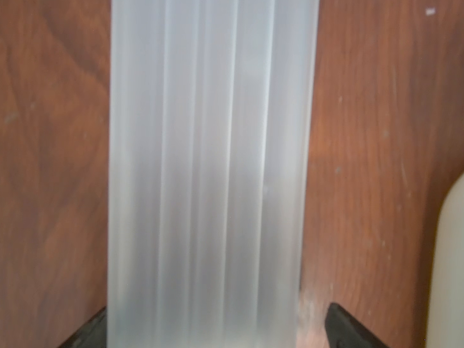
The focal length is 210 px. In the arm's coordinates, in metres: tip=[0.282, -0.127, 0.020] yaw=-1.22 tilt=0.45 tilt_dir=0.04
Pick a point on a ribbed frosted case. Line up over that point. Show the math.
Ribbed frosted case: at (211, 165)
Spot straight below the gripper: (219, 300)
Error right in the picture: about -0.004 m
Error up in the picture: about 0.061 m
Picture right, in the arm's axes = (cos(yaw), sin(yaw)) = (cos(-1.22), sin(-1.22)) = (0.344, -0.939)
Picture up, in the arm's axes = (-sin(yaw), cos(yaw)) = (0.939, 0.344)
Move = error right * picture right + error up * picture up = -0.004 * (0.344, -0.939) + 0.061 * (0.939, 0.344) = (0.056, 0.025) m
Target = tip + move = (0.282, -0.127) + (0.056, 0.025) = (0.338, -0.102) m
Distance to move = sqrt(0.056^2 + 0.025^2) = 0.061 m
Lined up already (within 0.02 m)? 0.061 >= 0.02, so no
